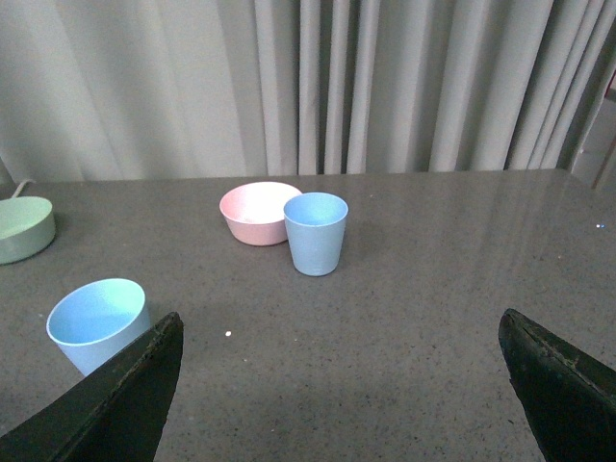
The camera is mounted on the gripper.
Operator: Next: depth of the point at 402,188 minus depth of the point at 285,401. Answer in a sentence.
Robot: The depth offset of the point at 402,188 relative to the point at 285,401 is 34.3cm.
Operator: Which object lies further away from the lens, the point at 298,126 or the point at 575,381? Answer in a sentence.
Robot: Seen from the camera, of the point at 298,126 and the point at 575,381 the further one is the point at 298,126.
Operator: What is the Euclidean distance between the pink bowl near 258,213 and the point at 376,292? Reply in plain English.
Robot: Straight-line distance, the pink bowl near 258,213 to the point at 376,292: 23.9cm.
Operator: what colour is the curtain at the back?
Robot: it's a light grey.
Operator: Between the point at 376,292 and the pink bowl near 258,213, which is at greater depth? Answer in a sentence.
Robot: In this photo, of the point at 376,292 and the pink bowl near 258,213, the more distant one is the pink bowl near 258,213.
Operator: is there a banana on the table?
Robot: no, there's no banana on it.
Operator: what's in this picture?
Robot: a few pastel cups and bowls sit on a dark speckled surface in front of a pale curtain, with dark gripper fingers poking in from both sides.
